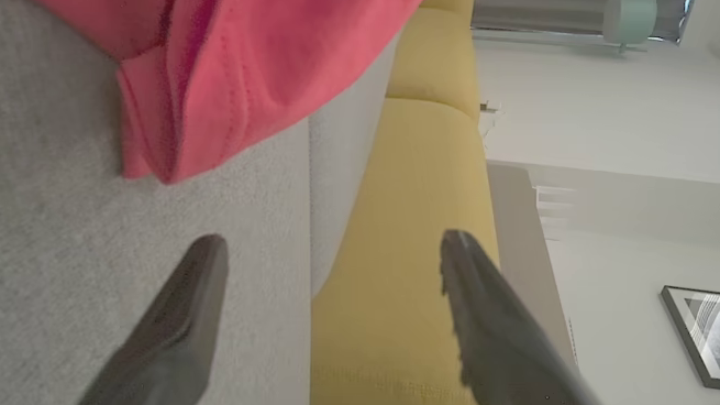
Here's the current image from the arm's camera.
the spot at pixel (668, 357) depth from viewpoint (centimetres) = 165
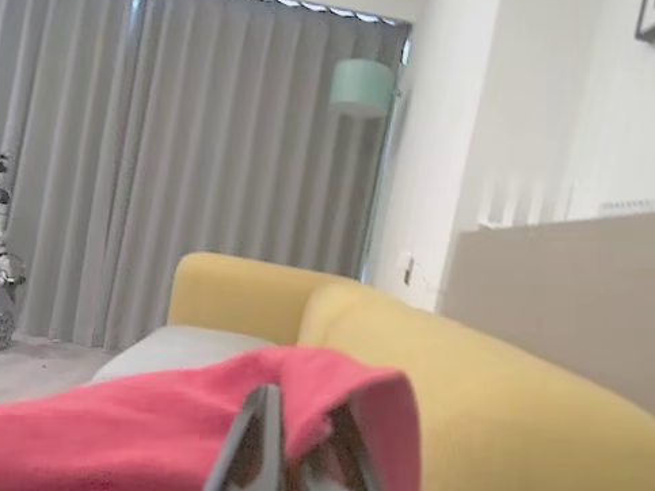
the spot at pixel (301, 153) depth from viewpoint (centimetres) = 387
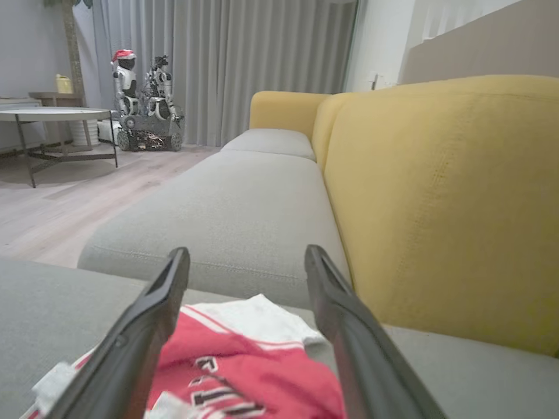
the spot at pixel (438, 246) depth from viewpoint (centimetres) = 42
